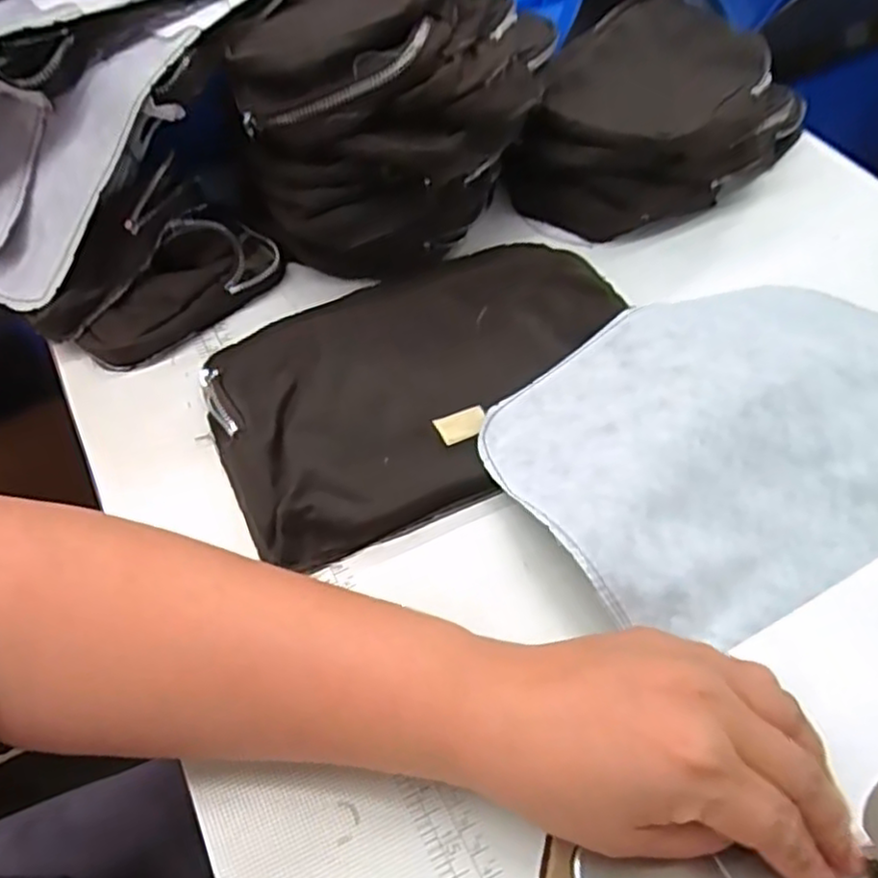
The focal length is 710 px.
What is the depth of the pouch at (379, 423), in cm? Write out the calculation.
Edges: (227, 477), (625, 301)
Physical span ≈ 24.2 cm
Apparent span = √((625 − 227)² + (477 − 301)²) = 435 px
Distance = focal length × physical span / apparent span = 710 × 24.2 / 435 = 39.5 cm
